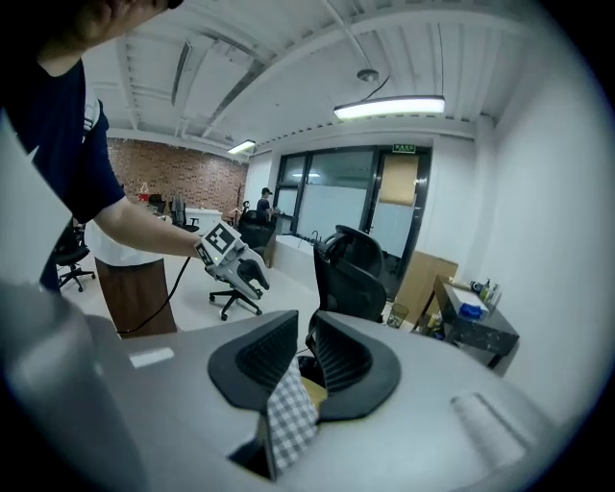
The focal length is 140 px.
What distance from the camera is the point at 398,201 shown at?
7.063 ft

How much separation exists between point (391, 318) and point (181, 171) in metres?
5.508

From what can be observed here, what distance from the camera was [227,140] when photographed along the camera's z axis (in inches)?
126.36

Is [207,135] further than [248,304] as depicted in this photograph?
Yes

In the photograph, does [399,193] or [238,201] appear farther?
[238,201]

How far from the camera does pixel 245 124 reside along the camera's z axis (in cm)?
248.1

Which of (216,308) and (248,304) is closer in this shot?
(216,308)

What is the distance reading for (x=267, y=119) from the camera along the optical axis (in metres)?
2.336

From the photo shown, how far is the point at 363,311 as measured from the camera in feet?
1.474

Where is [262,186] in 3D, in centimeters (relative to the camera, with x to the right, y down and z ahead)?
(-127.1, -150.4, 382.9)

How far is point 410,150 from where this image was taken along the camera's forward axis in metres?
1.684

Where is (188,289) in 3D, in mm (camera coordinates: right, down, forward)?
(-1562, 644, 1531)

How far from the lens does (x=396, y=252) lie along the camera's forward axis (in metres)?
2.219

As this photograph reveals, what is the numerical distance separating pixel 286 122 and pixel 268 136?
0.956 metres

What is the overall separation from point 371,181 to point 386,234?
39.06 inches

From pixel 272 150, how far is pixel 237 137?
3.266ft

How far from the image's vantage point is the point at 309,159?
3.224m

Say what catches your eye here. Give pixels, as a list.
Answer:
- cloth (287,413)
